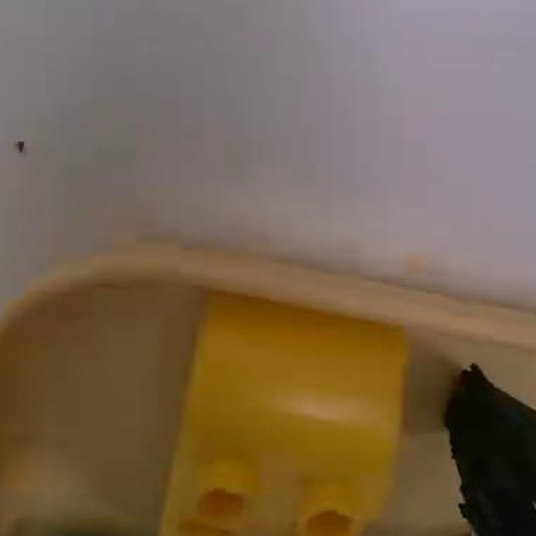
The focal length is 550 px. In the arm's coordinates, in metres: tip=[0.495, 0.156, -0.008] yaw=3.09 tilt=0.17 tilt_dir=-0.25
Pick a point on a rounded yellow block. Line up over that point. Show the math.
Rounded yellow block: pixel (293, 392)
Spot straight below the gripper: (195, 412)
Error right in the image ≈ 0.015 m
Error up in the image ≈ 0.015 m
Image right, in the arm's axes = (cos(yaw), sin(yaw)) = (cos(3.09), sin(3.09)) = (-0.999, 0.052)
Image up, in the arm's axes = (-sin(yaw), cos(yaw)) = (-0.052, -0.999)
Move = error right · image right + error up · image up = 0.015 · (-0.999, 0.052) + 0.015 · (-0.052, -0.999) = (-0.016, -0.014) m
Goal = tip + move = (0.495, 0.156) + (-0.016, -0.014) = (0.479, 0.142) m
Length of the move = √((-0.016)² + (-0.014)²) = 0.021 m
Already lined up (within 0.02 m)? 0.021 ≥ 0.02, so no
